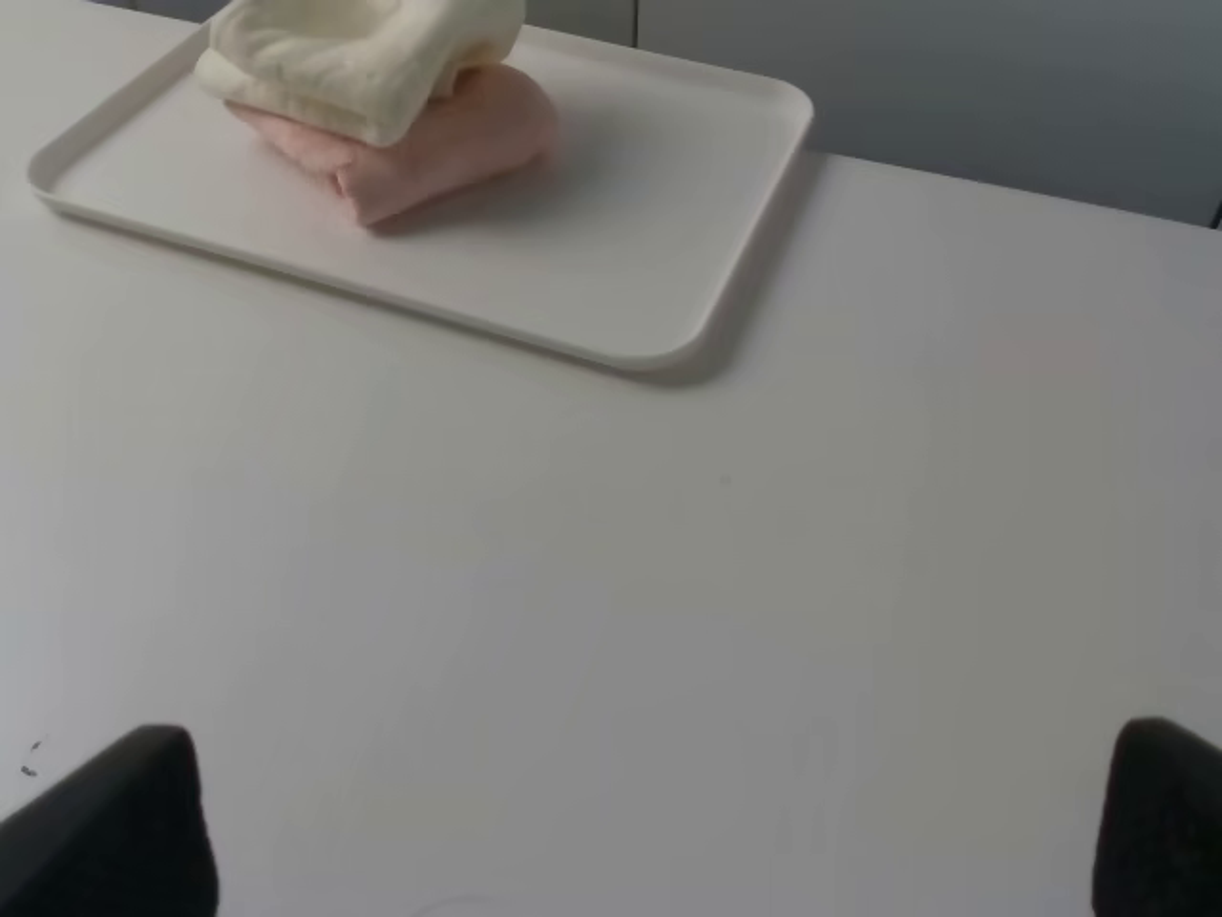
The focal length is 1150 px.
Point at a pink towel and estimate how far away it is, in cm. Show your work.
Position in the image: (485, 132)
Endpoints: (298, 164), (556, 127)
Apparent size = √((556 - 298)² + (164 - 127)²) = 261 px
Actual size ≈ 13.9 cm
Distance from the camera = focal length × actual size / apparent size = 1150 × 13.9 / 261 = 61.2 cm
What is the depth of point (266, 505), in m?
0.469
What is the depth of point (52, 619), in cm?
43.1
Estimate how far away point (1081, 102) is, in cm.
70.0
